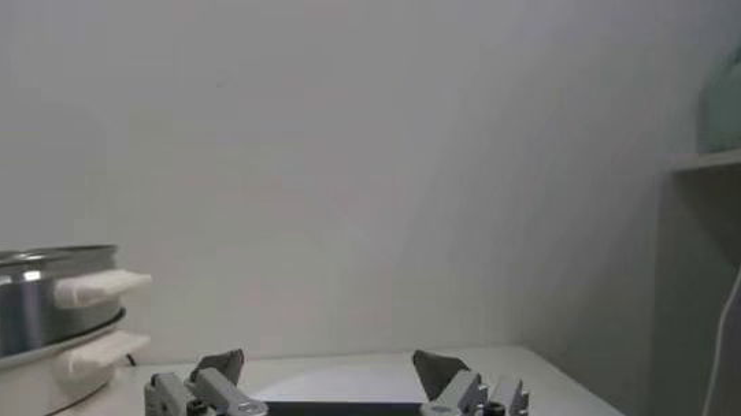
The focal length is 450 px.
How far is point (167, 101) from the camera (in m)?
0.74
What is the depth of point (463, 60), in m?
0.71
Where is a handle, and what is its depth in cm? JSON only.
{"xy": [82, 290], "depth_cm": 36.4}
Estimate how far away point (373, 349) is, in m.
0.77
